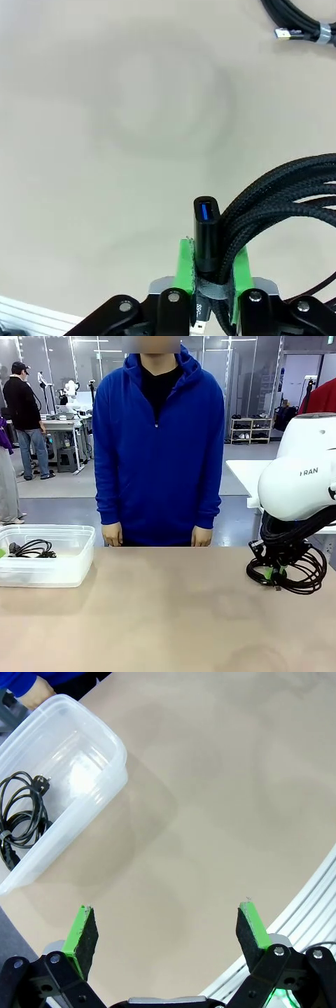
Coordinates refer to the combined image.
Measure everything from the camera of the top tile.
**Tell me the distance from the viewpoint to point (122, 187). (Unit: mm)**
316 mm

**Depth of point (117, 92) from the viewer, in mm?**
294 mm

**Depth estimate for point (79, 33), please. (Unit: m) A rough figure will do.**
0.28 m

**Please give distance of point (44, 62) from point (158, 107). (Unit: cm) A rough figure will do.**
13 cm

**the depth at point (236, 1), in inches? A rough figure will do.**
10 in

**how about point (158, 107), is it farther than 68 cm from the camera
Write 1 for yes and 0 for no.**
0

